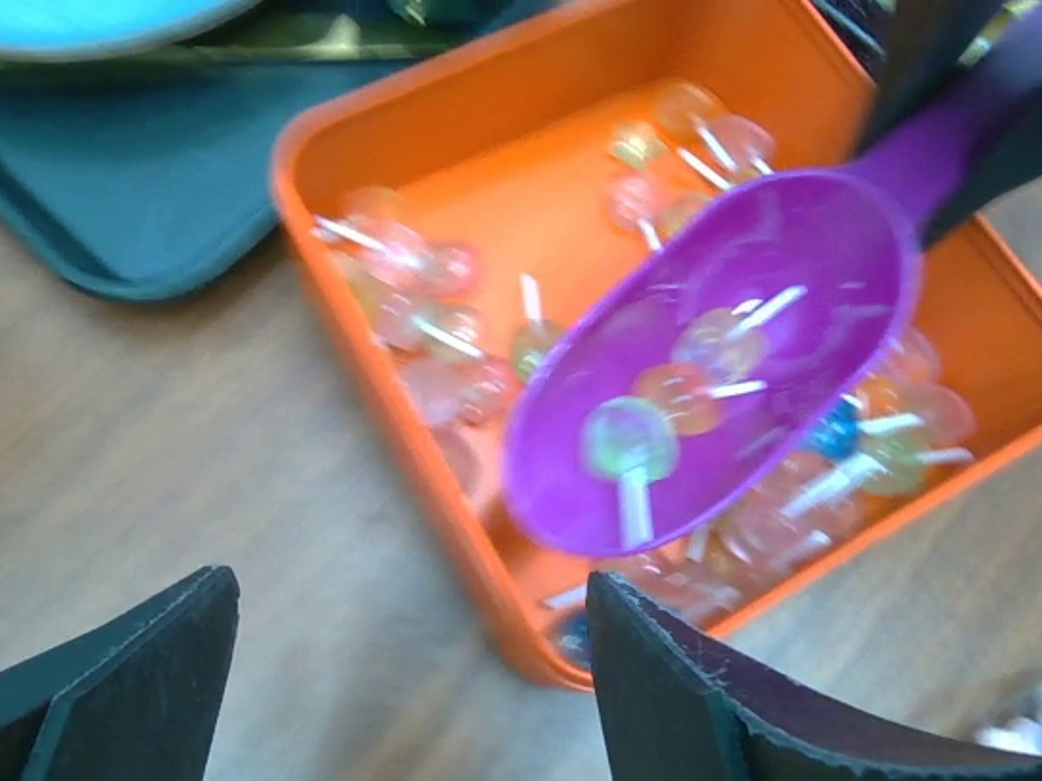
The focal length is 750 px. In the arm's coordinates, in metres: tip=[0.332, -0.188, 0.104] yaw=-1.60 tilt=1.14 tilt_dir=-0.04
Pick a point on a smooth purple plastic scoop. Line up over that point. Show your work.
Smooth purple plastic scoop: pixel (833, 235)
Spot straight below the gripper: (416, 626)
Error right in the picture: about 0.108 m
Error up in the picture: about 0.092 m
Picture right, in the arm's axes = (cos(yaw), sin(yaw)) = (cos(-1.60), sin(-1.60)) = (-0.029, -1.000)
Picture up, in the arm's axes = (-sin(yaw), cos(yaw)) = (1.000, -0.029)
Move = error right * picture right + error up * picture up = 0.108 * (-0.029, -1.000) + 0.092 * (1.000, -0.029) = (0.089, -0.111) m
Target = tip + move = (0.332, -0.188) + (0.089, -0.111) = (0.421, -0.299) m
Length of the move = sqrt(0.089^2 + (-0.111)^2) = 0.142 m
Already lined up (within 0.02 m)? 0.142 >= 0.02, so no
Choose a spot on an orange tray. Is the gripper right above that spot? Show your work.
Orange tray: pixel (488, 135)
Spot straight below the gripper: (416, 626)
Error right in the picture: about 0.024 m
Error up in the picture: about 0.174 m
Picture right, in the arm's axes = (cos(yaw), sin(yaw)) = (cos(-1.60), sin(-1.60)) = (-0.029, -1.000)
Picture up, in the arm's axes = (-sin(yaw), cos(yaw)) = (1.000, -0.029)
Move = error right * picture right + error up * picture up = 0.024 * (-0.029, -1.000) + 0.174 * (1.000, -0.029) = (0.173, -0.029) m
Target = tip + move = (0.332, -0.188) + (0.173, -0.029) = (0.505, -0.217) m
Length of the move = sqrt(0.173^2 + (-0.029)^2) = 0.175 m
Lined up (within 0.02 m)? 0.175 >= 0.02, so no
